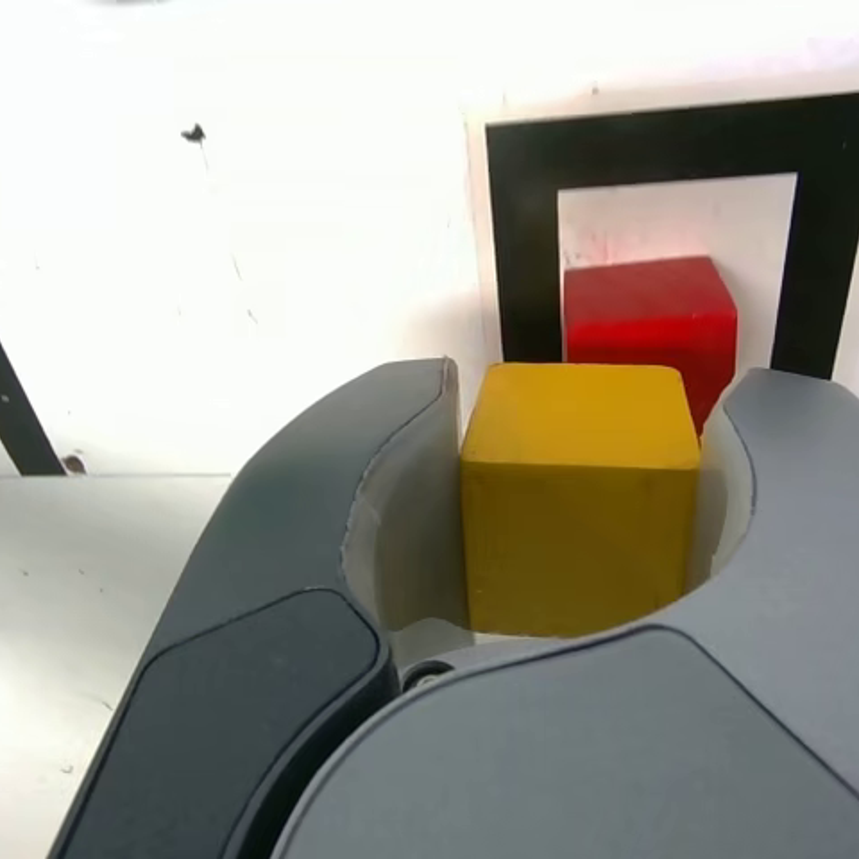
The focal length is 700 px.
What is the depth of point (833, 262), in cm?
18.9
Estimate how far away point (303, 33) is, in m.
0.174
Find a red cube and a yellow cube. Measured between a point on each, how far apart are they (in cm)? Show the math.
Red cube: at (664, 312), depth ≈ 16.6 cm
Yellow cube: at (550, 541), depth ≈ 12.3 cm
Offset across the image ≈ 5.8 cm
Depth offset = 16.6 - 12.3 = 4.3 cm
Total distance = sqrt(offset across the image^2 + depth offset^2) = sqrt(5.8^2 + 4.3^2) = 7.2 cm
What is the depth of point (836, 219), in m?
0.183
